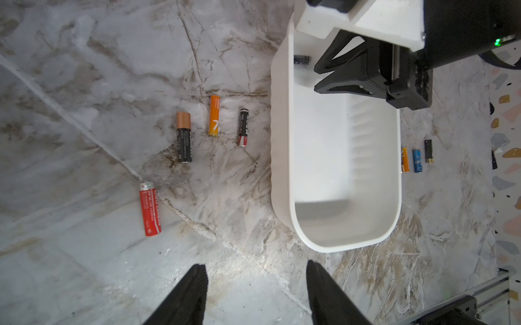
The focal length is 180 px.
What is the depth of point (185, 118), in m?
0.185
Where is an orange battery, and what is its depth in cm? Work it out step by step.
Pixel: (216, 99)
Edge pixels: (213, 136), (215, 95)
Apparent size = √((215 - 213)² + (136 - 95)²) = 41 px
Actual size ≈ 4.2 cm
Distance from the camera = focal length × actual size / apparent size = 180 × 4.2 / 41 = 18.4 cm
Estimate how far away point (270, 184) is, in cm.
23.2
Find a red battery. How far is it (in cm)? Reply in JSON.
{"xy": [147, 188], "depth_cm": 17.3}
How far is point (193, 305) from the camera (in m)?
0.077
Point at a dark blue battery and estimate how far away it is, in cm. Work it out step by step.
Pixel: (416, 153)
Edge pixels: (416, 149), (418, 172)
Apparent size = √((418 - 416)² + (172 - 149)²) = 23 px
Actual size ≈ 4.1 cm
Distance from the camera = focal length × actual size / apparent size = 180 × 4.1 / 23 = 32.1 cm
